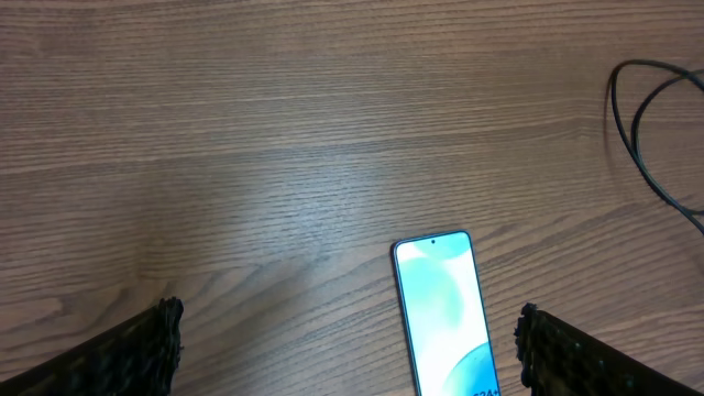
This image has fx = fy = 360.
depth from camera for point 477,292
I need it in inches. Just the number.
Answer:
13
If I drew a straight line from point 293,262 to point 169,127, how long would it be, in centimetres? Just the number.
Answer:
14
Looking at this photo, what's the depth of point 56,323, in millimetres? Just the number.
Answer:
240
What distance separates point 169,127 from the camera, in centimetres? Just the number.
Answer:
28
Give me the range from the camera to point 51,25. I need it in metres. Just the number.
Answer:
0.26
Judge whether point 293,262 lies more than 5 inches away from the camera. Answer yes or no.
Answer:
yes
